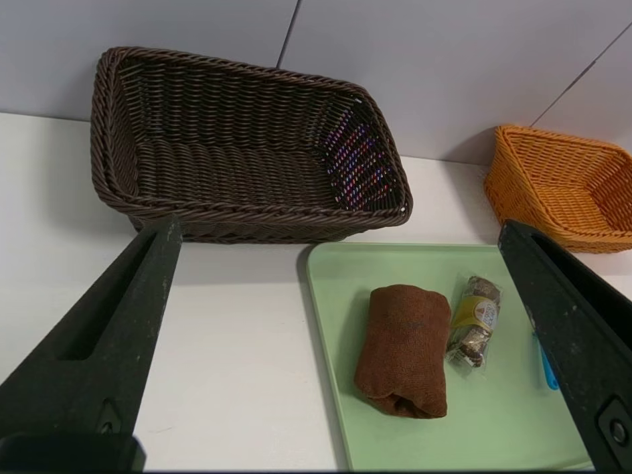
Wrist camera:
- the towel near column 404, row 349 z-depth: 38.5 cm
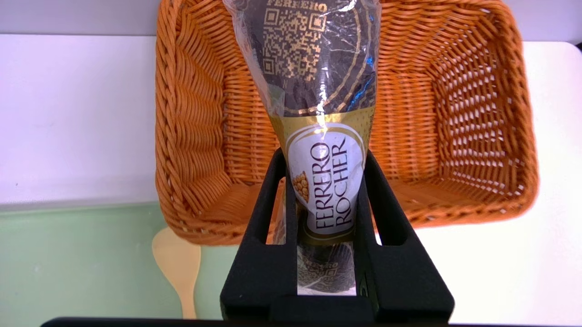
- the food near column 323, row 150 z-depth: 8.2 cm
